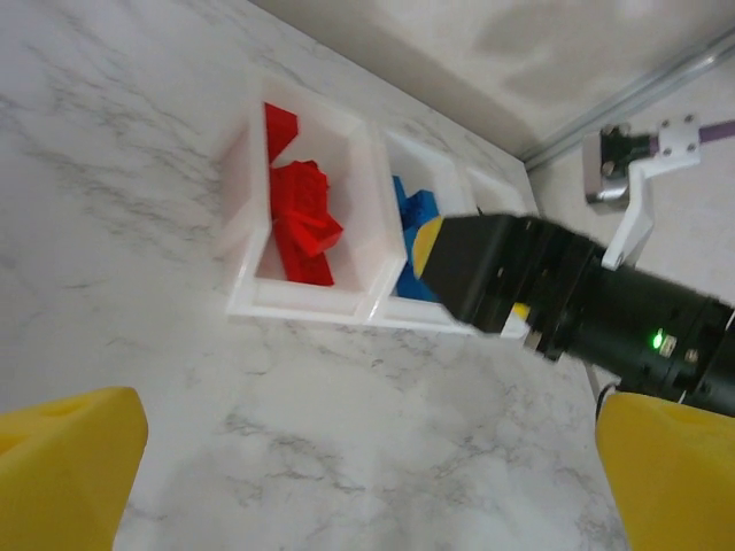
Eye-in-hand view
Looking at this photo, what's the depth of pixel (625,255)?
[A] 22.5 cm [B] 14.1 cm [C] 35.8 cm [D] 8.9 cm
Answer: A
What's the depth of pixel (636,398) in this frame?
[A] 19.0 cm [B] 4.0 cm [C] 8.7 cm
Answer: C
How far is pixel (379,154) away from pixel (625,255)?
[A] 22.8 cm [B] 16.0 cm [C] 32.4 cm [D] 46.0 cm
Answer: A
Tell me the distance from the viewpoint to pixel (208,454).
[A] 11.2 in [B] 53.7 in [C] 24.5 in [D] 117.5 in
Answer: A
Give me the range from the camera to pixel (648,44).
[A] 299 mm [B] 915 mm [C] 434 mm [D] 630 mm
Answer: D
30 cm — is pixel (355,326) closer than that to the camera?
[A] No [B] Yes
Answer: A
